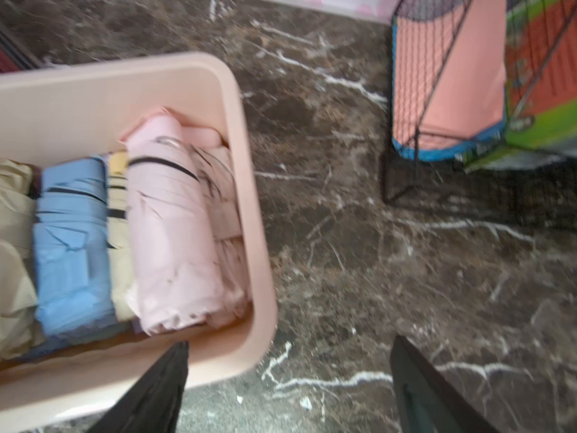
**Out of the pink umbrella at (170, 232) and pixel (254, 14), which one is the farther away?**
pixel (254, 14)

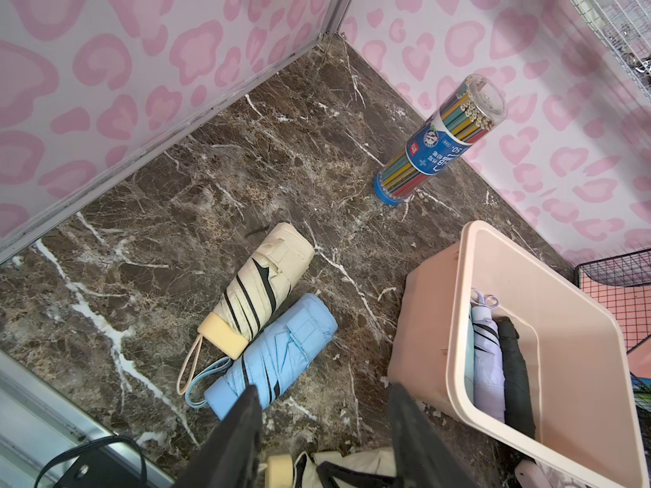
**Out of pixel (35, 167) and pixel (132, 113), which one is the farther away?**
pixel (132, 113)

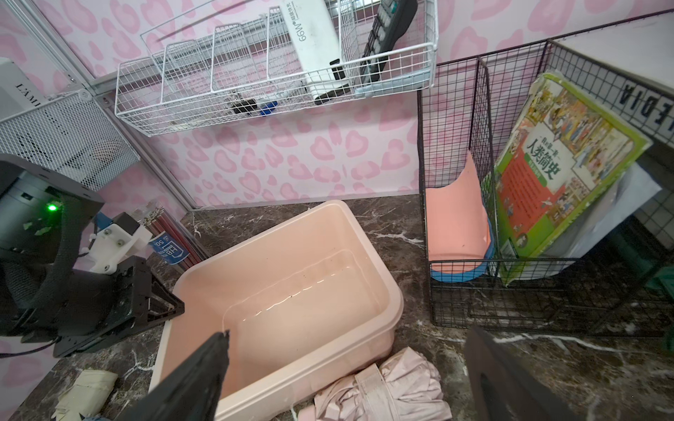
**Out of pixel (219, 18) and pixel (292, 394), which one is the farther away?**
pixel (219, 18)

